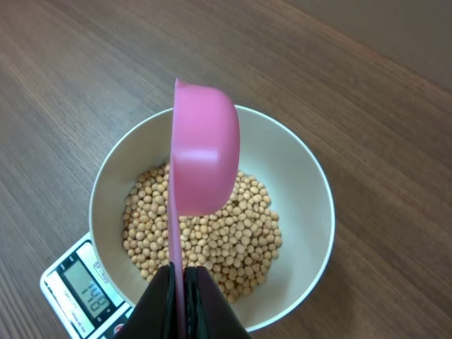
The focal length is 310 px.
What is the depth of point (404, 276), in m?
0.274
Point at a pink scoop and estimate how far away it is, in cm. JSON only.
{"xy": [204, 140], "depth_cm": 13.0}
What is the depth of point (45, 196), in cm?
33.1
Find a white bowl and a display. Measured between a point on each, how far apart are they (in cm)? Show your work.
White bowl: at (278, 160), depth ≈ 24.8 cm
Display: at (86, 287), depth ≈ 26.9 cm
Difference across the image ≈ 19.8 cm
Depth difference = 26.9 − 24.8 = 2.1 cm
Total distance = √(difference across the image² + depth difference²) = √(19.8² + 2.1²) = 19.9 cm
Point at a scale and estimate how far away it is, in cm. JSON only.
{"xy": [91, 309], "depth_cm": 26.1}
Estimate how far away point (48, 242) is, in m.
0.307
